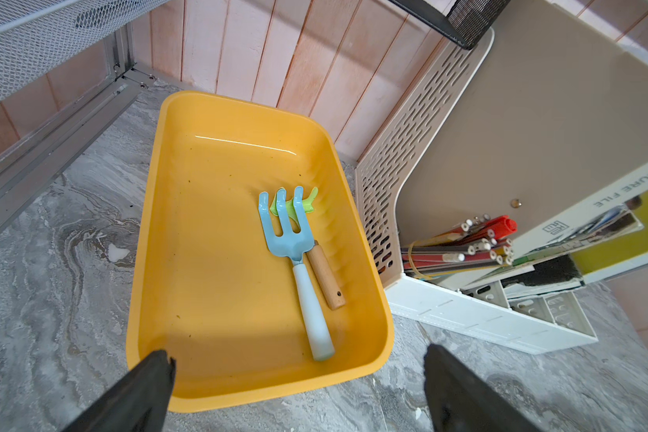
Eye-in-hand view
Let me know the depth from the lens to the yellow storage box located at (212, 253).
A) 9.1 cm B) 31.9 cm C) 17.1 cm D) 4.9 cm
B
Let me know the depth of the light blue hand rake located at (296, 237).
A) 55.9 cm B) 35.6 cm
B
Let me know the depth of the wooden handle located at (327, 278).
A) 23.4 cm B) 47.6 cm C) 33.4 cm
C
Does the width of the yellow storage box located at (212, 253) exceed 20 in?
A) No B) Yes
A
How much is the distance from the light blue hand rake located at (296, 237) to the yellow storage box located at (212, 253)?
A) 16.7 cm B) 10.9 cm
B
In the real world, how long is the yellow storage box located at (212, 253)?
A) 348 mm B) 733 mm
A
